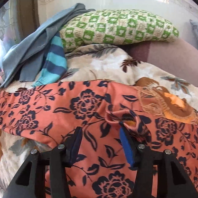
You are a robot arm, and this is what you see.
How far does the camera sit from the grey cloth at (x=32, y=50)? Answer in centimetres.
24.2 centimetres
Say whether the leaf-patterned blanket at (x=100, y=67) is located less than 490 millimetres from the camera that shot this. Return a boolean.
true
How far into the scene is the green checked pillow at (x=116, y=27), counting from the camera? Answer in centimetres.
26.3 centimetres
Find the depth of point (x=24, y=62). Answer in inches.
10.3 inches
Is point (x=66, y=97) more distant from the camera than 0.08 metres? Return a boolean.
true
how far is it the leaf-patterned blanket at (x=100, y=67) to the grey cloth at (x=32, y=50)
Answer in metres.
0.265 metres
